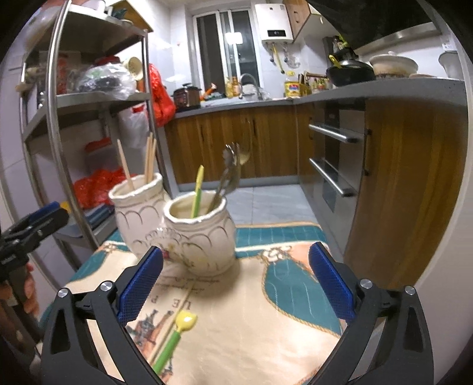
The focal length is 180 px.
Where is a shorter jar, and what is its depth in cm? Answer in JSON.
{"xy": [202, 243], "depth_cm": 20.1}
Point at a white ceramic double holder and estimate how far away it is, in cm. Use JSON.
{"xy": [150, 219], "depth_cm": 20.8}
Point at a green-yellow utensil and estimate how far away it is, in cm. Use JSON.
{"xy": [186, 320], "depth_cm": 17.0}
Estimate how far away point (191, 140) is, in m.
1.587
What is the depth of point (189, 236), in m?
0.200
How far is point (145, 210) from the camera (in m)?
0.205
